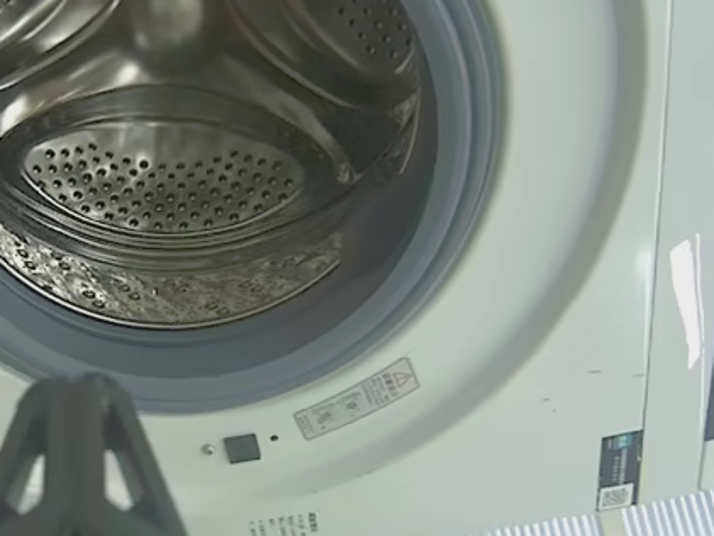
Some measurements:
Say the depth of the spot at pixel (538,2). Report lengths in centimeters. It's roughly 45.1 cm from the lens.
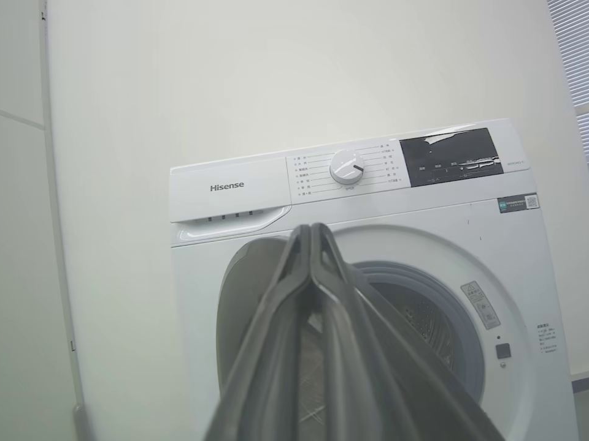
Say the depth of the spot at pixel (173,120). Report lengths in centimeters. It's roughly 112.0 cm from the lens.
